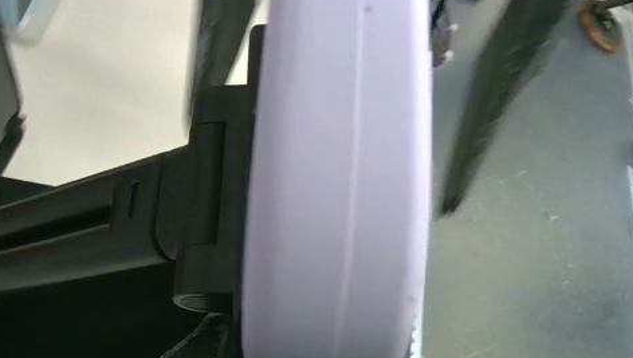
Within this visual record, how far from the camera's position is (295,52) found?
0.08 meters

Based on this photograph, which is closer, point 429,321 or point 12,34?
point 12,34

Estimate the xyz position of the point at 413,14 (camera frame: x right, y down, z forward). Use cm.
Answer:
(1.3, -2.3, 8.3)

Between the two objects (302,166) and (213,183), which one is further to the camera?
(213,183)

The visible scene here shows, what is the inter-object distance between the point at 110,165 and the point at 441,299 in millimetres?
310

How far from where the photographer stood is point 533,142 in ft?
2.28

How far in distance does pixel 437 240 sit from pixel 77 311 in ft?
1.39

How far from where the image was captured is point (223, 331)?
0.11 metres

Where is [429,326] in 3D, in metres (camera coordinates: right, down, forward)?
(0.100, 0.130, 0.507)

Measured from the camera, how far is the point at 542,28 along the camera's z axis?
16.2cm

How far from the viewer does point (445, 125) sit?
62.2cm

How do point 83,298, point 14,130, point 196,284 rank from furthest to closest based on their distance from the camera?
point 14,130, point 83,298, point 196,284

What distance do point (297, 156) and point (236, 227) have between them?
0.04 m

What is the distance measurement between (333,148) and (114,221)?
0.07 meters

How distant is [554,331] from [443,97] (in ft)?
0.88

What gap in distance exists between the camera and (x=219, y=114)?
0.408ft

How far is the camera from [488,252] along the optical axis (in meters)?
0.58

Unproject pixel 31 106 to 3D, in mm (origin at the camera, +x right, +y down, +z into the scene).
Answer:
(-201, -51, 403)

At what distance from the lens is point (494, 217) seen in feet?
1.99

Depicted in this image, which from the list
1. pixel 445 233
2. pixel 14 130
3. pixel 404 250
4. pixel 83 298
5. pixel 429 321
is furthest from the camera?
pixel 445 233

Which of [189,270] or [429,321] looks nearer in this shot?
[189,270]

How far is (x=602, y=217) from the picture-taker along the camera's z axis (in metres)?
0.71

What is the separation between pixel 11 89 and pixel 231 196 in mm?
295
